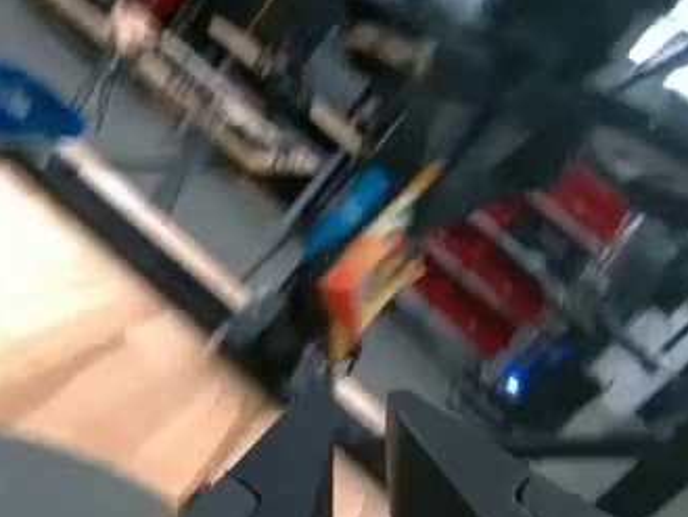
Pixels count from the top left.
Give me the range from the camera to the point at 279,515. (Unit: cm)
roughly 6.4 centimetres
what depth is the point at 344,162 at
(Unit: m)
roughly 4.713 metres
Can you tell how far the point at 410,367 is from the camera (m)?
roughly 4.180 metres
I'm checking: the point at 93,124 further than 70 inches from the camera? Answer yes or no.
yes
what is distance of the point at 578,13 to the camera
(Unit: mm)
roughly 285 millimetres
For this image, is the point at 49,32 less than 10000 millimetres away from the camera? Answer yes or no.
yes
